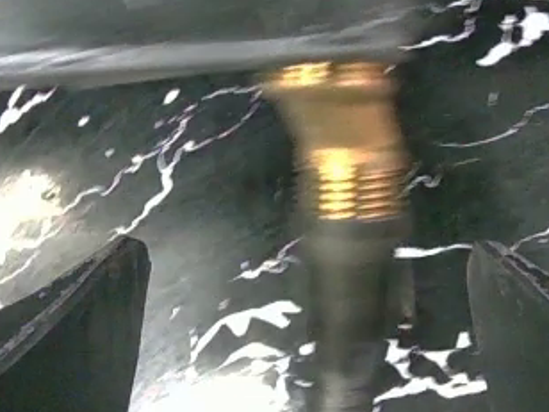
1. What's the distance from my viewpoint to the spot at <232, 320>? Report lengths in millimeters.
224 millimeters
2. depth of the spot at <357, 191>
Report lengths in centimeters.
12.9 centimeters
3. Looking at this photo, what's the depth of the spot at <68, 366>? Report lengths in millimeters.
105 millimeters
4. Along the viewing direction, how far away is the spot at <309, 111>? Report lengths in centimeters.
12.3 centimeters
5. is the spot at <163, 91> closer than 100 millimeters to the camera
no
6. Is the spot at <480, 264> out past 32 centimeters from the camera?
no
